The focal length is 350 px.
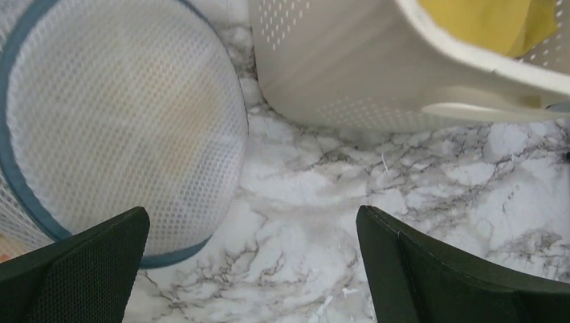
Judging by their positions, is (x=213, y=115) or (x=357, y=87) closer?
(x=357, y=87)

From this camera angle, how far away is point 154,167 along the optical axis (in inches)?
8.32

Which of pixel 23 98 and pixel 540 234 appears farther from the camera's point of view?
pixel 540 234

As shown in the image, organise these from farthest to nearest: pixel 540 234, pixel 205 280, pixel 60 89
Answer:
pixel 540 234 > pixel 205 280 > pixel 60 89

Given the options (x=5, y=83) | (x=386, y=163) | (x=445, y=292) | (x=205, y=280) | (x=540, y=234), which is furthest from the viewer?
(x=540, y=234)

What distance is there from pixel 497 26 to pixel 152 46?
10.23 inches

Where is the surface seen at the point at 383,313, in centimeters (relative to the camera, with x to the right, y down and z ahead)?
(3.4, 5.3, 12.0)

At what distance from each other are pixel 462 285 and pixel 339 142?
0.277m

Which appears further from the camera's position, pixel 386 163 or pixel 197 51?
pixel 386 163

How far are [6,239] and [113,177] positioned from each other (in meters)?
0.101

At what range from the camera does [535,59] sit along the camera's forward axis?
0.321m

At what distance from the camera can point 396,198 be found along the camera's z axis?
0.366m

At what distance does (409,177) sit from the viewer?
375 millimetres

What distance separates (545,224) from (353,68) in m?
0.413

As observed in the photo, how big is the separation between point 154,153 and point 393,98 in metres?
0.153

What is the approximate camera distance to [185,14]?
0.684 feet

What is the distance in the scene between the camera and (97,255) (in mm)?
100

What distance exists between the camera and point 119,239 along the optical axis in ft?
0.379

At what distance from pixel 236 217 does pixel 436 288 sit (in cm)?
23.1

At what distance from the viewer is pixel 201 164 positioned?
23.9 centimetres

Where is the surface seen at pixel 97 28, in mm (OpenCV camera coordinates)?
(-94, -66, 169)

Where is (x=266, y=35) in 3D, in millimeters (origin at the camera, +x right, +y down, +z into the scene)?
(-15, -99, 276)

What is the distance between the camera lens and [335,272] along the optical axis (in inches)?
13.08
